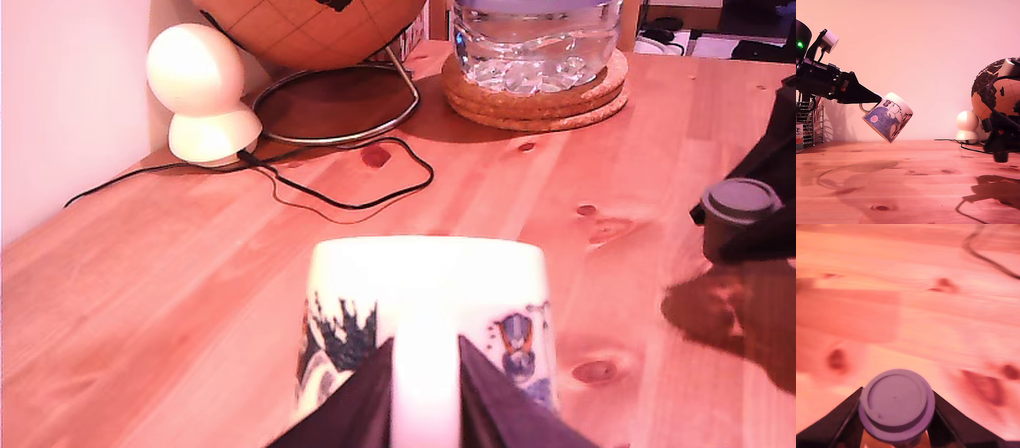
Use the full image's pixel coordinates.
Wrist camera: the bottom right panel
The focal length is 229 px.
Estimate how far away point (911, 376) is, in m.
0.11
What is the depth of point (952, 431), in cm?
8.5
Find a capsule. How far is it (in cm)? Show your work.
Position in the image: (897, 405)
Edge pixels: (882, 441), (910, 370)
Size in pixels = √((910 - 882)² + (441 - 370)²) = 76 px
True size ≈ 3.4 cm
Distance = focal length × true size / size in pixels = 229 × 3.4 / 76 = 10.2 cm
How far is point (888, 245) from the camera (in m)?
0.34
